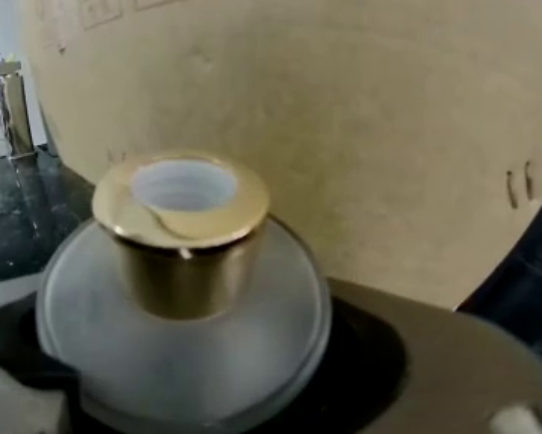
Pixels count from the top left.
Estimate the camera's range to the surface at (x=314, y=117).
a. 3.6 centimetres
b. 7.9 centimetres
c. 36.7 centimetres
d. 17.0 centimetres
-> b. 7.9 centimetres
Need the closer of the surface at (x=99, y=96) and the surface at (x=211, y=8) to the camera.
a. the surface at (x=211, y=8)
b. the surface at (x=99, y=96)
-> a. the surface at (x=211, y=8)
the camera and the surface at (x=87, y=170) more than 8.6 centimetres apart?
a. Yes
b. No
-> a. Yes
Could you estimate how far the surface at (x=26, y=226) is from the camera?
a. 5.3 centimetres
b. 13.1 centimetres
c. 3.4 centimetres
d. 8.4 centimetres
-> b. 13.1 centimetres
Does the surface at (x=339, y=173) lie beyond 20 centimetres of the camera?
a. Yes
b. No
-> b. No
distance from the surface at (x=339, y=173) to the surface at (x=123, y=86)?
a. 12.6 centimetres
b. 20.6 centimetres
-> a. 12.6 centimetres
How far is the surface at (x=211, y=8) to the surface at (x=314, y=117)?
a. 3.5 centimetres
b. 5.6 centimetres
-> b. 5.6 centimetres
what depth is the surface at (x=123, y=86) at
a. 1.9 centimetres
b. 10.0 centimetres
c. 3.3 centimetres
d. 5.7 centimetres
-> b. 10.0 centimetres
